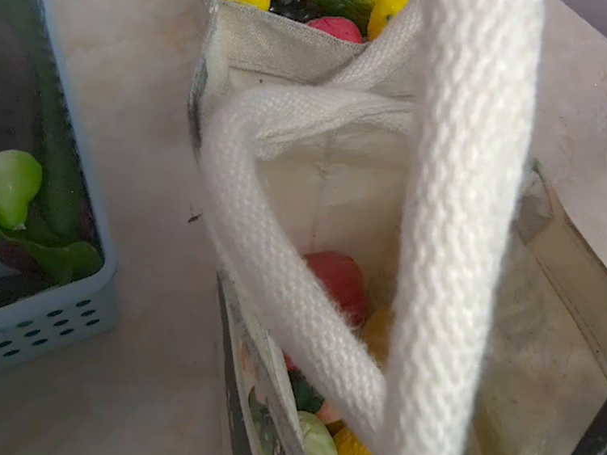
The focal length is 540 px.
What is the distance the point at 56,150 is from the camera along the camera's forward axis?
37.7 centimetres

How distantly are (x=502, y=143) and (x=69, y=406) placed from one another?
14.68 inches

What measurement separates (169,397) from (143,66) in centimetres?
28.5

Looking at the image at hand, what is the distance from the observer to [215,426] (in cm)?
37.9

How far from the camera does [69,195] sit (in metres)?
0.365

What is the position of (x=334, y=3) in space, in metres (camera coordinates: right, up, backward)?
(0.033, 0.203, -0.514)

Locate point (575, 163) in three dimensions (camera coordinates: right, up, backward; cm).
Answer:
(28.9, 6.3, -52.9)

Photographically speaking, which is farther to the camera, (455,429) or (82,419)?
(82,419)

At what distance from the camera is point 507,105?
6.1 cm

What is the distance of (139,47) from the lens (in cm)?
53.6

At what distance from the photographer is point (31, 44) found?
418 millimetres

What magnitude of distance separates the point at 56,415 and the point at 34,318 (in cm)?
7.6

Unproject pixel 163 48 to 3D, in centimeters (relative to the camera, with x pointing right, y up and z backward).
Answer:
(-12.7, 16.1, -53.9)

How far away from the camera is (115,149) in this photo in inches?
18.80

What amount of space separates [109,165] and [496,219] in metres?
0.442

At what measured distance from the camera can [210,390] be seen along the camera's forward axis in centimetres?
39.0

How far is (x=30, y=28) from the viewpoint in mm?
433

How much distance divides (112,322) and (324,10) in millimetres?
321
